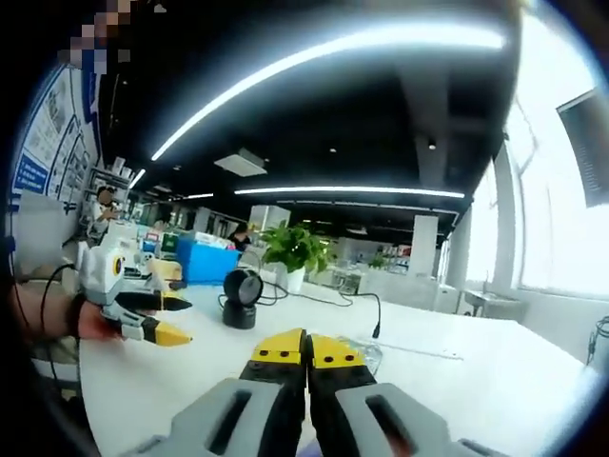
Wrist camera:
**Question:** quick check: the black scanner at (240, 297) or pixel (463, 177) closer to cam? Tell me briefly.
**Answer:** Closer: the black scanner at (240, 297)

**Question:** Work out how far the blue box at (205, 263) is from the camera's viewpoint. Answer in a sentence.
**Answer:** It's about 0.63 meters away.

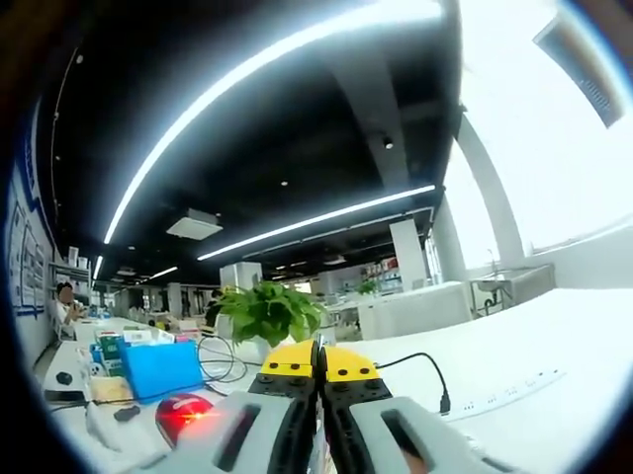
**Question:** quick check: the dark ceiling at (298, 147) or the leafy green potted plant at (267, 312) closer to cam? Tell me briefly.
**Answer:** Closer: the leafy green potted plant

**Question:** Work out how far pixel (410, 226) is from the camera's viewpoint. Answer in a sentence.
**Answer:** It's about 4.91 meters away.

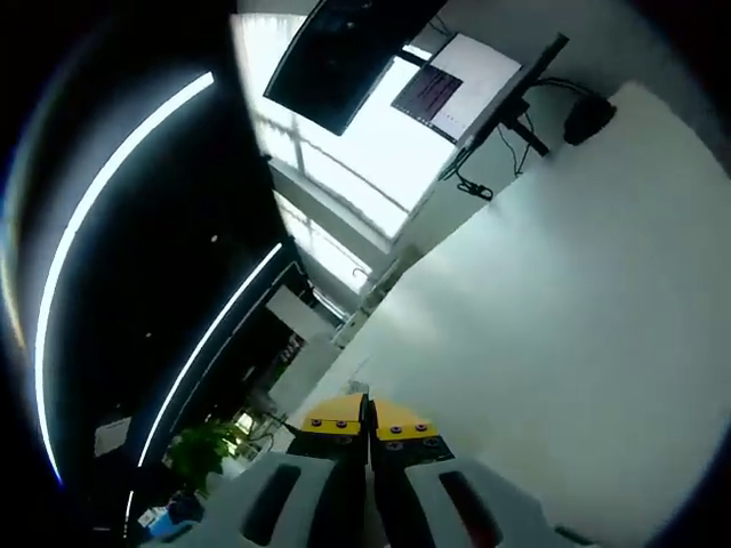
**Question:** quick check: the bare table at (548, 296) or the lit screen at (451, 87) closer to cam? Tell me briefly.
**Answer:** Closer: the bare table

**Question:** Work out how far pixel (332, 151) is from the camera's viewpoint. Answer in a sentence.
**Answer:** It's about 1.68 meters away.

